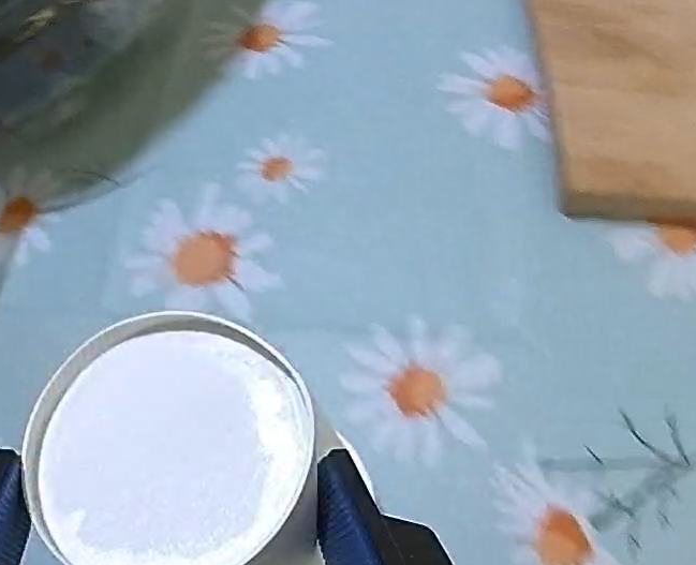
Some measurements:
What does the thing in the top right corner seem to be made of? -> It seems to be made of light brown wood.
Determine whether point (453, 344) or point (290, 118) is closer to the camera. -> point (453, 344)
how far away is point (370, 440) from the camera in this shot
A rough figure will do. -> 23 centimetres
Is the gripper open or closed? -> Partly open, around a round white object
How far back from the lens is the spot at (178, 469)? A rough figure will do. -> 11 centimetres
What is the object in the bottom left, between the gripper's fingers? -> A round white cup or container
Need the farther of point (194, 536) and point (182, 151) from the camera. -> point (182, 151)
